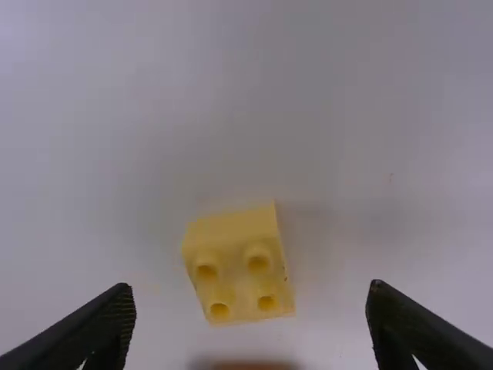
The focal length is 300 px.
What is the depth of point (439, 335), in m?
0.060
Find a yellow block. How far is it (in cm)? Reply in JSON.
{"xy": [232, 250], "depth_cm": 9.0}
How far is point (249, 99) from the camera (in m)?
0.091
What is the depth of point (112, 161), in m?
0.102
